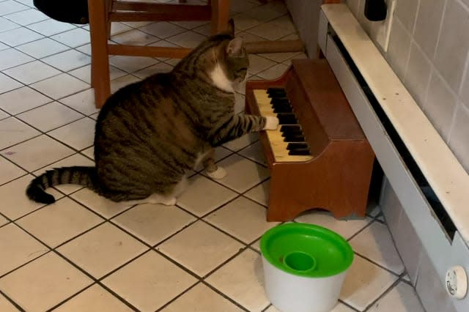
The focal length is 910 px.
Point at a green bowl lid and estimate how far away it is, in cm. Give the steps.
Location: (306, 250)
Endpoints: (261, 242), (352, 258)
Span in pixels = √((352 - 261)² + (258 - 242)²) = 92 px
Physical span ≈ 19.7 cm
Distance = focal length · physical span / span in pixels = 910 · 19.7 / 92 = 194.9 cm
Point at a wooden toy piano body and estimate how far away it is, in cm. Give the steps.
Location: (325, 141)
Endpoints: (294, 61), (335, 216)
Span in pixels = √((335 - 294)² + (216 - 61)²) = 160 px
Physical span ≈ 36.9 cm
Distance = focal length · physical span / span in pixels = 910 · 36.9 / 160 = 209.9 cm
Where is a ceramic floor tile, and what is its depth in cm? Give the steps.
Location: (102, 250)
Endpoints: (57, 250), (146, 246)
Span in pixels = √((146 - 57)² + (250 - 246)²) = 89 px
Physical span ≈ 20.0 cm
Distance = focal length · physical span / span in pixels = 910 · 20.0 / 89 = 204.5 cm
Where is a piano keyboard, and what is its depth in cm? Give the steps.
Location: (286, 129)
Endpoints: (267, 90), (298, 161)
Span in pixels = √((298 - 267)² + (161 - 90)²) = 77 px
Physical span ≈ 18.7 cm
Distance = focal length · physical span / span in pixels = 910 · 18.7 / 77 = 221.0 cm
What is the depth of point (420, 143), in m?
1.765
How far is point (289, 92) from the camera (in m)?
2.326
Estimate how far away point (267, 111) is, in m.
2.265
